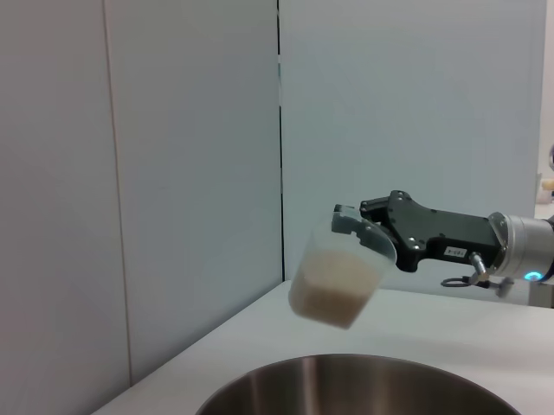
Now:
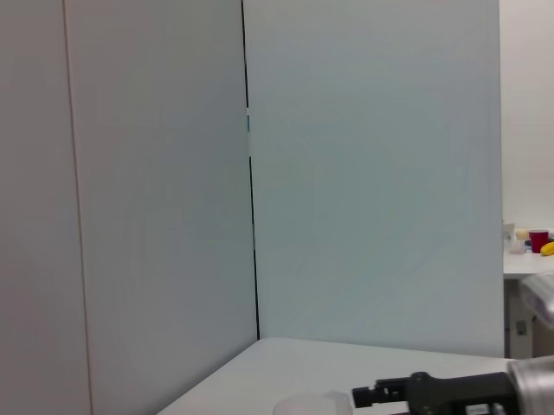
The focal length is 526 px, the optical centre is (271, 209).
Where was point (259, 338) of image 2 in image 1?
[284, 280]
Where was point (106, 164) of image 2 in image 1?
[140, 104]
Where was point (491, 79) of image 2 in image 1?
[534, 20]
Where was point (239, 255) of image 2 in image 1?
[266, 199]
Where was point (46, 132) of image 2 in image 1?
[82, 70]
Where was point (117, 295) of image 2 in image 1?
[151, 234]
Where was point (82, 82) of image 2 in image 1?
[116, 18]
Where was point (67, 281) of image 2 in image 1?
[105, 219]
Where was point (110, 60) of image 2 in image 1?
out of view
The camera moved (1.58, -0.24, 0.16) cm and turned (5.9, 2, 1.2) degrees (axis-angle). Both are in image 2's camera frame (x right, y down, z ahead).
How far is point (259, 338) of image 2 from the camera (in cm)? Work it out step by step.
Same point in image 1: (284, 280)
Lens distortion: small
Without the rotation = (284, 280) rotated by (-5.9, -2, -1.2) degrees = (268, 336)
Shift in x = 268 - 259 = 9 px, too small to triangulate
Depth by eye ≈ 92.8 cm
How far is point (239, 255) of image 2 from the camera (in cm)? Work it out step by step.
Same point in image 1: (266, 199)
Lens distortion: small
Without the rotation = (266, 199) rotated by (-5.9, -2, -1.2) degrees = (248, 254)
Shift in x = 248 - 239 = 9 px, too small to triangulate
Depth by eye ≈ 86.3 cm
